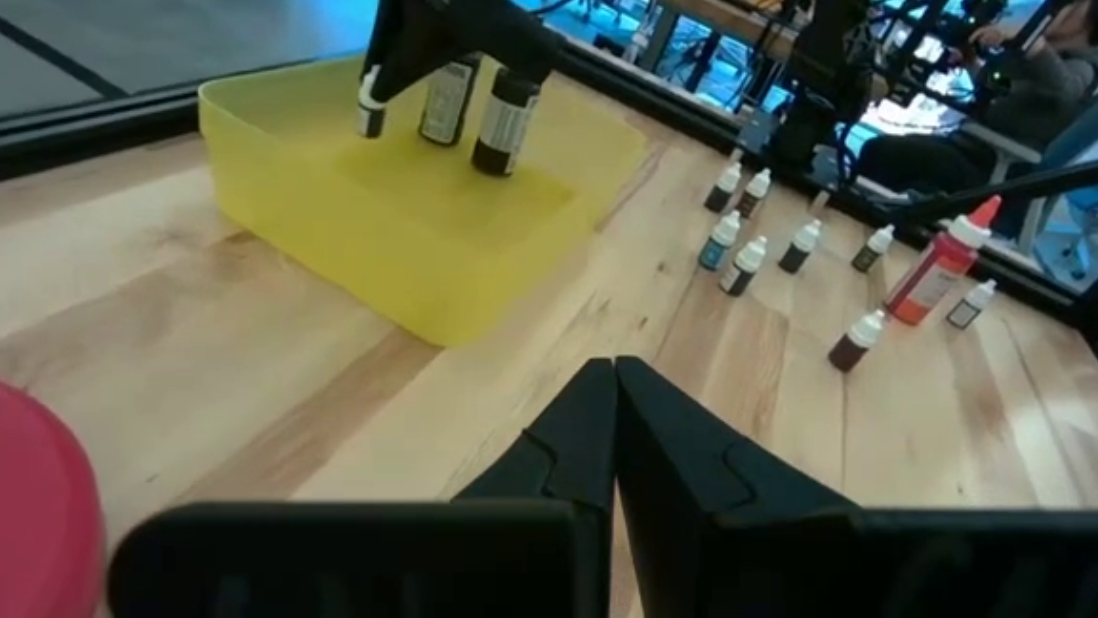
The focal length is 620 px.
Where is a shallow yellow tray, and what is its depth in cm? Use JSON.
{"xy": [435, 237], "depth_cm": 28.6}
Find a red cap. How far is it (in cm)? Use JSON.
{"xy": [982, 216], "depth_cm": 49.1}
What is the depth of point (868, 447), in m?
0.373
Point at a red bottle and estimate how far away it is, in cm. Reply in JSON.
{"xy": [940, 267], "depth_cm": 50.1}
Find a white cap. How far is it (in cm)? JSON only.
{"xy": [868, 329], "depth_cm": 41.7}
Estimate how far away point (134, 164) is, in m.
0.347
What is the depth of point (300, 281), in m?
0.321
